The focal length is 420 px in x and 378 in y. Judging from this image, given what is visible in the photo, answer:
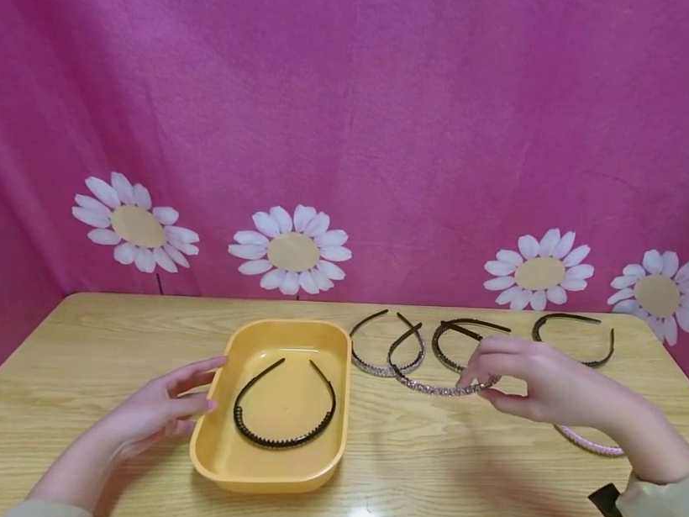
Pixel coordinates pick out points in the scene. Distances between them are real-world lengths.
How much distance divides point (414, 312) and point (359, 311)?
0.094m

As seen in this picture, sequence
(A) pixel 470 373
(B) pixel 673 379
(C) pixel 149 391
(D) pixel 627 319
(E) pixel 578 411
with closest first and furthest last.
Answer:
(E) pixel 578 411 < (A) pixel 470 373 < (C) pixel 149 391 < (B) pixel 673 379 < (D) pixel 627 319

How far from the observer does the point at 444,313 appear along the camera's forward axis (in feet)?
2.303

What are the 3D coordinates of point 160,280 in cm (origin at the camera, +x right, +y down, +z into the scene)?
(-30.2, 4.2, 72.3)

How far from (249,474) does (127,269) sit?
0.421 metres

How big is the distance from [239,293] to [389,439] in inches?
14.38

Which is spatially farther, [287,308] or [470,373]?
[287,308]

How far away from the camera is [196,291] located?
0.724 metres

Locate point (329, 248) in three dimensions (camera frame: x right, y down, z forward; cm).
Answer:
(-2.2, -1.6, 66.0)

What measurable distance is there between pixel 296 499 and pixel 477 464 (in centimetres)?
21.2

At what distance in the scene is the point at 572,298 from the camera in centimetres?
68.8

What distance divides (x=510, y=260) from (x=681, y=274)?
26.5 cm

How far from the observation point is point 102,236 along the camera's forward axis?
659 millimetres

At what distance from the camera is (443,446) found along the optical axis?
0.501 metres

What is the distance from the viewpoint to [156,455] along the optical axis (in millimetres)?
496

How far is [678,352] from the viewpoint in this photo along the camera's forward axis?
609 mm

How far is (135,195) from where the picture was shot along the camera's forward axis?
0.609 m

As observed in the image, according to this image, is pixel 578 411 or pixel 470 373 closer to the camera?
pixel 578 411

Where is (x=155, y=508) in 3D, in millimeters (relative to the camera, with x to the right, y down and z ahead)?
(-198, 292, 449)

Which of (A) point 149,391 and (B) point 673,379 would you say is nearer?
(A) point 149,391

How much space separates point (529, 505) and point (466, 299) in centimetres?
35.4

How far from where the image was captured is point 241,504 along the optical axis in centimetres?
44.9

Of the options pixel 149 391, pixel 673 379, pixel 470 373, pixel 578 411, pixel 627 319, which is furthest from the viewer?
pixel 627 319
